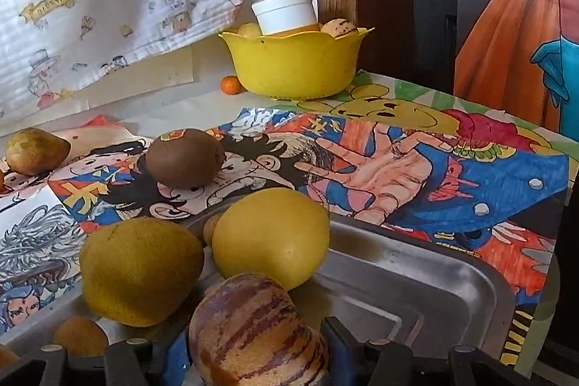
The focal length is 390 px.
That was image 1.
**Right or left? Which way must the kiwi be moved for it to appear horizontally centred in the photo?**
Right.

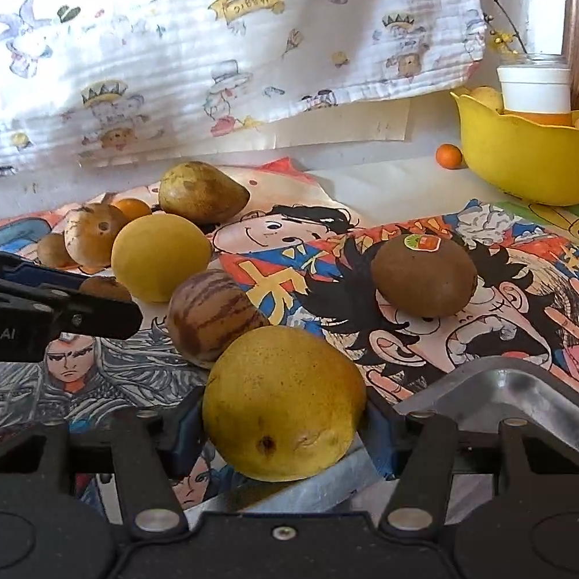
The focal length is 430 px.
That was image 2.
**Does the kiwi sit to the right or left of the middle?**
Right.

